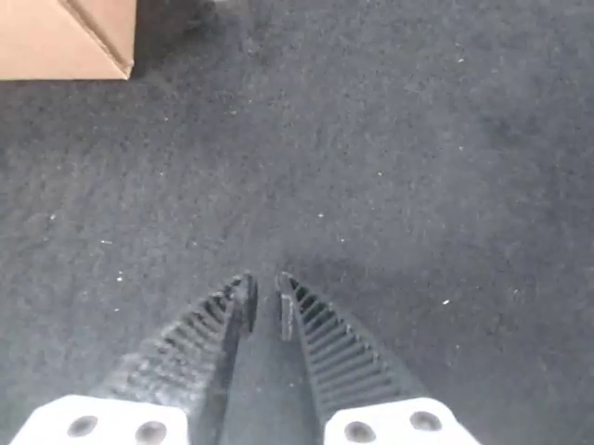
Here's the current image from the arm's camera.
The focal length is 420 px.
The image puts point (294, 92) at a depth of 142 mm.
The estimated distance from point (362, 229) to point (246, 314) is 47 mm.
Between point (411, 105) and point (328, 320), the one more in the foreground is point (328, 320).
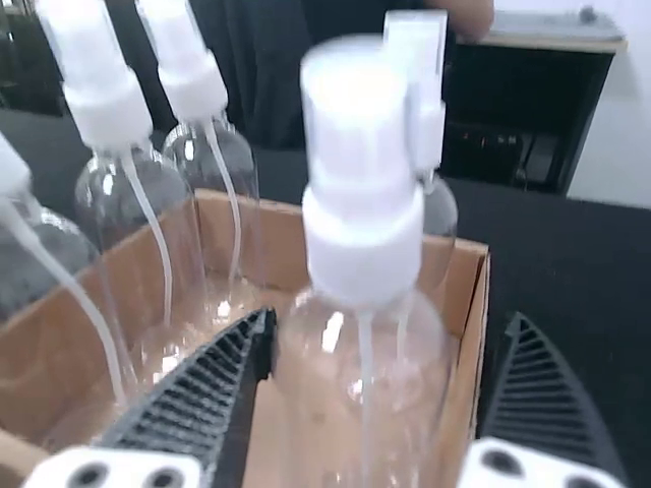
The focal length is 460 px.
The image puts point (515, 305) at a depth of 239 mm.
The estimated distance from point (465, 333) to point (278, 271) is 95 mm.
Between point (235, 17) and point (278, 271), the one more in the foreground is point (278, 271).
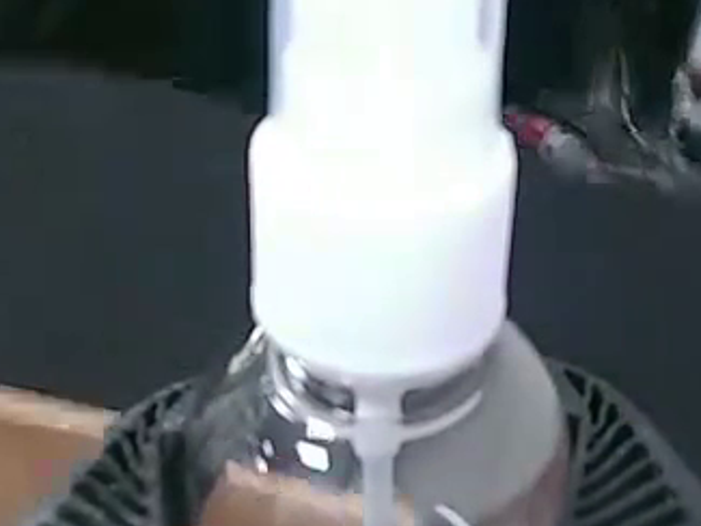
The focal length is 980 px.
The image puts point (52, 471) at a depth of 220 mm.
The estimated distance from point (201, 326) to point (113, 397) is 36 mm.
